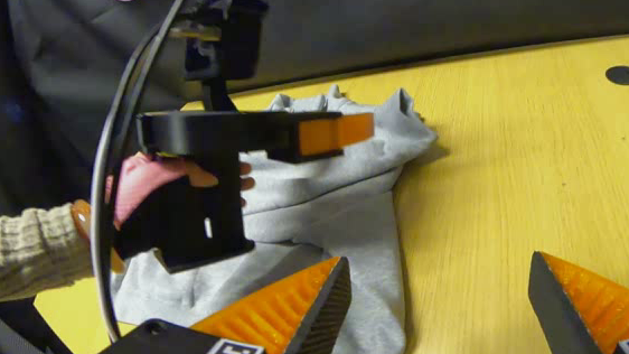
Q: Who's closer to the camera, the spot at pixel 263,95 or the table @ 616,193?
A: table @ 616,193
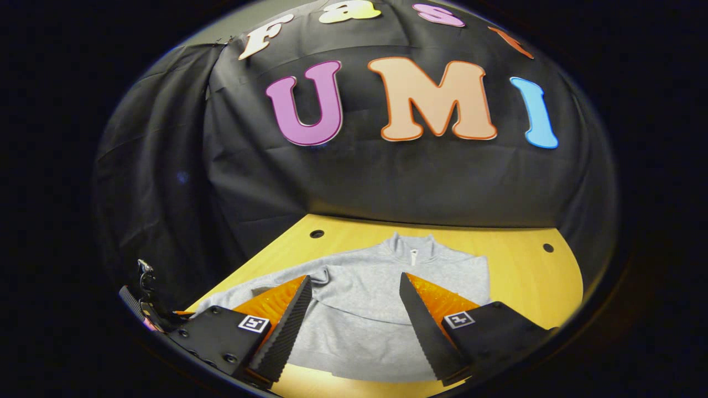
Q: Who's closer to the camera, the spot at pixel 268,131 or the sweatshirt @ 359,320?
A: sweatshirt @ 359,320
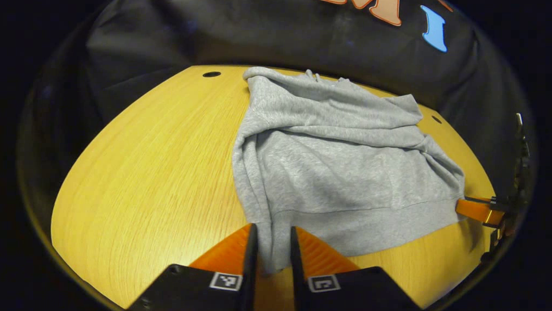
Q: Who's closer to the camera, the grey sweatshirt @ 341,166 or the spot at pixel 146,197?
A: spot at pixel 146,197
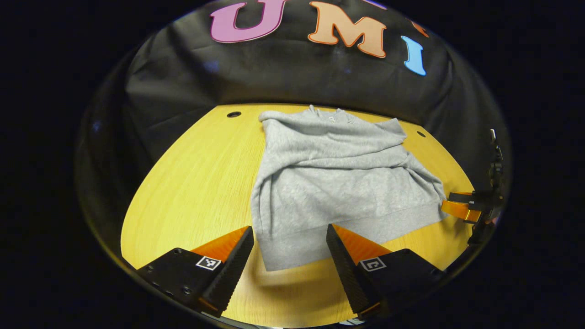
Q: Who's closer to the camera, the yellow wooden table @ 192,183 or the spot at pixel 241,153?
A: yellow wooden table @ 192,183
